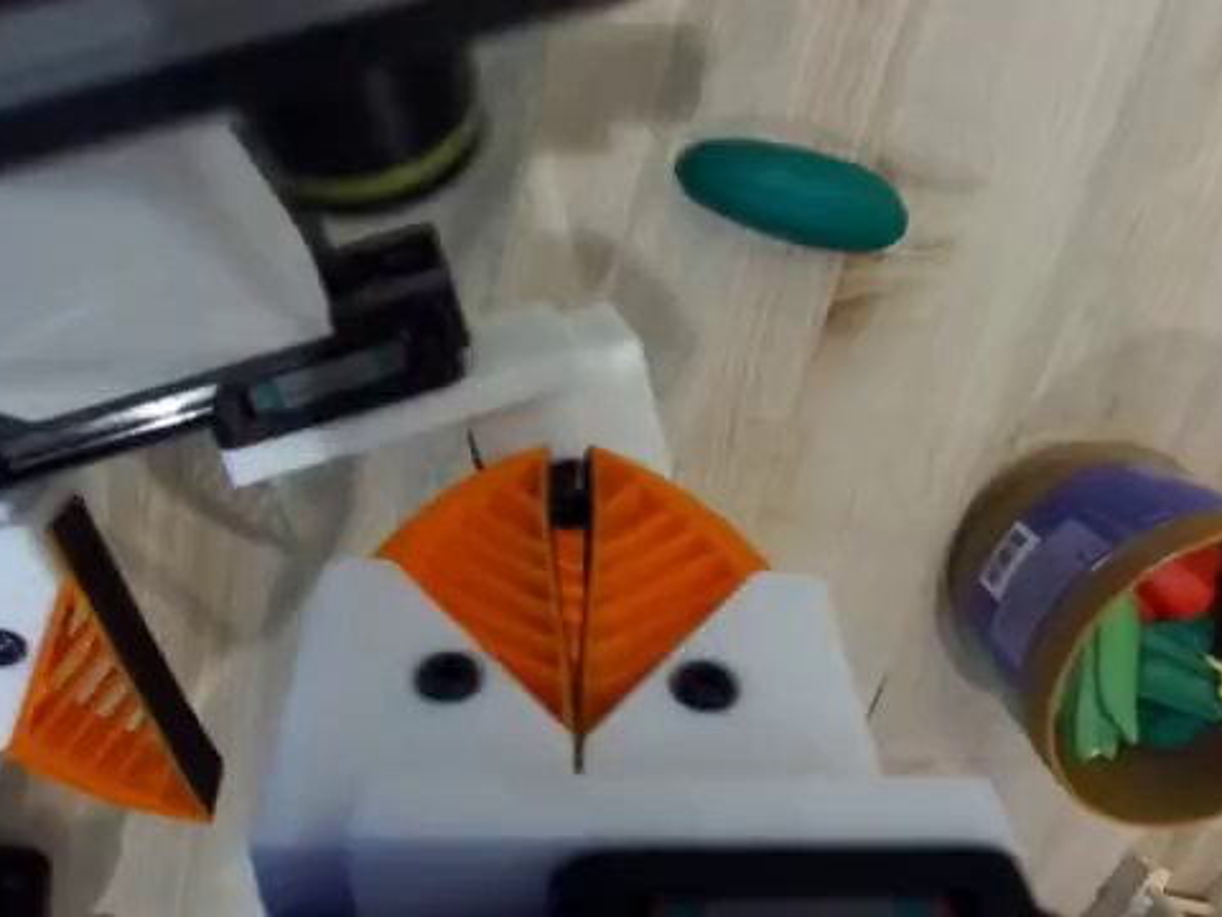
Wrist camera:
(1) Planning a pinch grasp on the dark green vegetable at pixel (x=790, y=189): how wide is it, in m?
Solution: about 0.034 metres
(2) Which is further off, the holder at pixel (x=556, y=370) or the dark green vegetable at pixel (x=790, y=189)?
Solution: the dark green vegetable
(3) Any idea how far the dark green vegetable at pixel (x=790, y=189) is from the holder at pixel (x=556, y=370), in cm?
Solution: about 19.0 centimetres
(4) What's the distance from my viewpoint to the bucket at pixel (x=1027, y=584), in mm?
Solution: about 373 millimetres
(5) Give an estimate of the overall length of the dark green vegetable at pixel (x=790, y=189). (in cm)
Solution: about 9.2 centimetres
